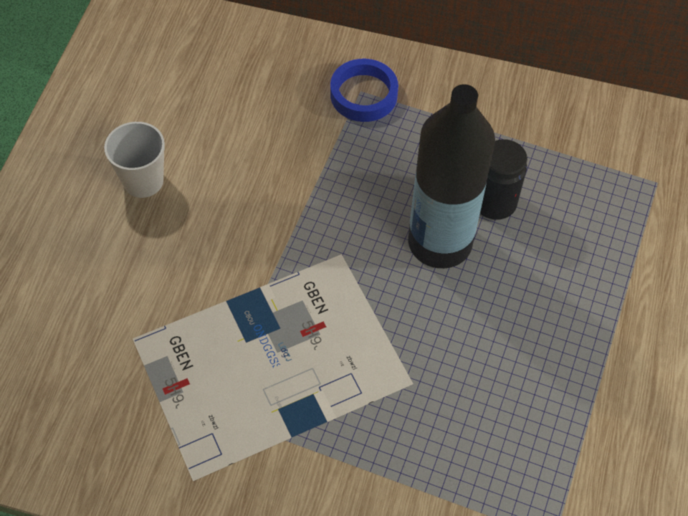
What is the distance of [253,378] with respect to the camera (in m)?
1.400

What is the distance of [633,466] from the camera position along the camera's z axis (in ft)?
4.421

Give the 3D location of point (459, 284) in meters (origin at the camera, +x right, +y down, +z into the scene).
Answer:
(0.153, 0.035, 1.473)

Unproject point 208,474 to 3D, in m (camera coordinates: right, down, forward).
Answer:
(-0.162, 0.260, 1.335)

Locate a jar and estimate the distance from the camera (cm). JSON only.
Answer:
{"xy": [504, 180], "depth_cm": 144.4}

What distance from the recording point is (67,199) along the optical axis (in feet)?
5.032

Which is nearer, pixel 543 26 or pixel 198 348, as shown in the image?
pixel 198 348

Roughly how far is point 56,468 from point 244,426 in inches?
9.07

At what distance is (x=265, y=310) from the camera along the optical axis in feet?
4.754

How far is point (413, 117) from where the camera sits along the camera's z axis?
5.295 ft

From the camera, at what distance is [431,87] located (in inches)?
64.70

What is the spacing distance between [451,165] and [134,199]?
48.4cm

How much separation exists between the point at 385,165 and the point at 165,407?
463mm

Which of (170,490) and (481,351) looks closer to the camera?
(170,490)

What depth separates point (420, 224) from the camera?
142.1cm

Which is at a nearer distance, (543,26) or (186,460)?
(186,460)

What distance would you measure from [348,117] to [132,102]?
317 millimetres

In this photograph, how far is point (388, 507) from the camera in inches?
51.87
